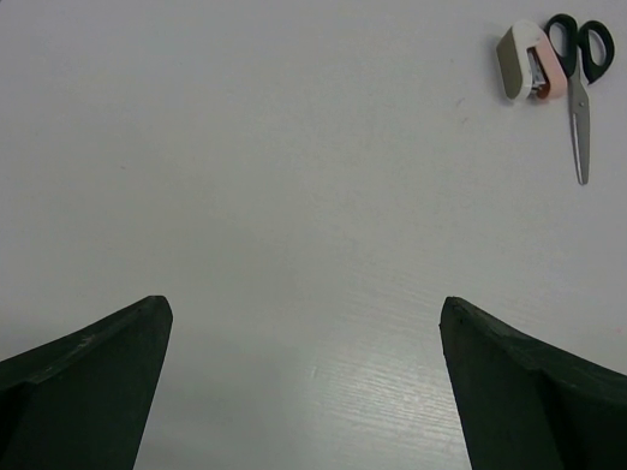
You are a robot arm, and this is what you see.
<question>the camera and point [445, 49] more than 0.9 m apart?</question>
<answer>No</answer>
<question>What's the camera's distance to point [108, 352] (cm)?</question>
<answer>10.7 cm</answer>
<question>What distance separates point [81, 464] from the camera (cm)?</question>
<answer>9.5 cm</answer>
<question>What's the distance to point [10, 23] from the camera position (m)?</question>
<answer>0.343 m</answer>
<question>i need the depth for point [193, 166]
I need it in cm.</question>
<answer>32.5 cm</answer>
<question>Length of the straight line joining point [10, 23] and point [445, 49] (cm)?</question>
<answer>32.9 cm</answer>
